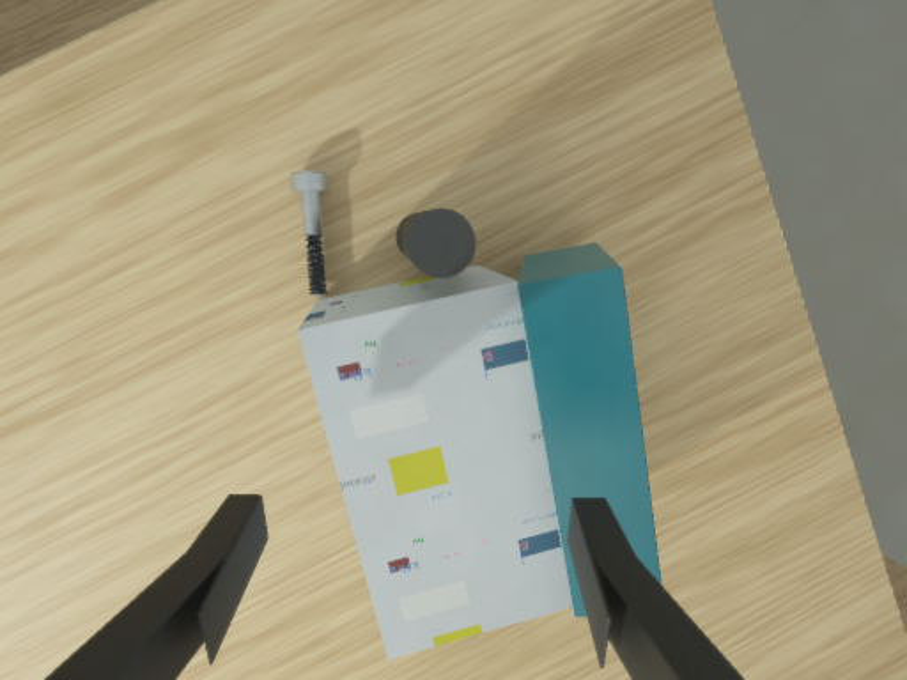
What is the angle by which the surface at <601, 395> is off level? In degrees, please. 18
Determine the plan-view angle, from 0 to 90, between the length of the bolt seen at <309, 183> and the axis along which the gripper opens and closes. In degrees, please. 88
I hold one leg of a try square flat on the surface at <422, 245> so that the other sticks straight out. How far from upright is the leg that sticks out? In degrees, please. 0
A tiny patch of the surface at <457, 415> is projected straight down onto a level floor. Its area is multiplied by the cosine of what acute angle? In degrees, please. 0
